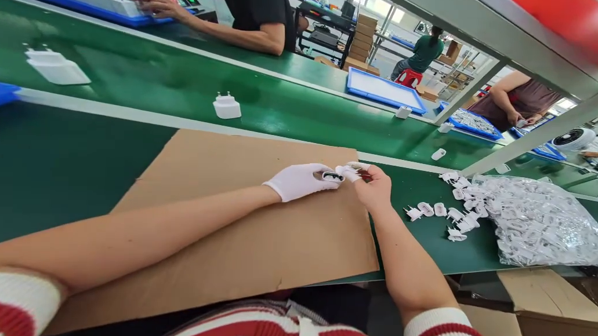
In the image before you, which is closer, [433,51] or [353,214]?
[353,214]

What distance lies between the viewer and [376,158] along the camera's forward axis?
1.570ft

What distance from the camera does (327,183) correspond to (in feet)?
1.260

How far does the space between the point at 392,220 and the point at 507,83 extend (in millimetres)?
1432

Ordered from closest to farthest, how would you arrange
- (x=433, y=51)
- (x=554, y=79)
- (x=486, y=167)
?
(x=554, y=79)
(x=486, y=167)
(x=433, y=51)

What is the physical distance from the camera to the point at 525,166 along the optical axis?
1.015 meters

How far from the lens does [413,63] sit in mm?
2313

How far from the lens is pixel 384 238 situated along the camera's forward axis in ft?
0.946

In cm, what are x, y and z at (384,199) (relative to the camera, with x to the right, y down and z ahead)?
(14.5, 7.7, 30.1)

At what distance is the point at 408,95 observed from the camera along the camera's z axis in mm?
872

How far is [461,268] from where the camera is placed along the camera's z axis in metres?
0.324

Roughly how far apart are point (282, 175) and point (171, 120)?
12.88 inches

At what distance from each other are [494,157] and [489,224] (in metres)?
0.278

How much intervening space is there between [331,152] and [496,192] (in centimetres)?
56.3

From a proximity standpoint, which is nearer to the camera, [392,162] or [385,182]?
[385,182]

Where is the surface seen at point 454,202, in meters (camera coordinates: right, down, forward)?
(0.431, 0.140, 0.404)

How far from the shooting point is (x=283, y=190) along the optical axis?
0.352 meters

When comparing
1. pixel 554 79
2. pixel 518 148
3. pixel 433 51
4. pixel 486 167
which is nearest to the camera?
pixel 554 79

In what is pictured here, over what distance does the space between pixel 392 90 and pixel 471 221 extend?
94.2 cm

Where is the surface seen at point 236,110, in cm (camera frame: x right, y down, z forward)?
(-13.8, -18.7, 54.5)

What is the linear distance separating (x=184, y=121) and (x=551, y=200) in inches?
40.06

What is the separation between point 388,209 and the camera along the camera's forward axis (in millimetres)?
293

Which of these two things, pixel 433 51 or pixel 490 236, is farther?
pixel 433 51
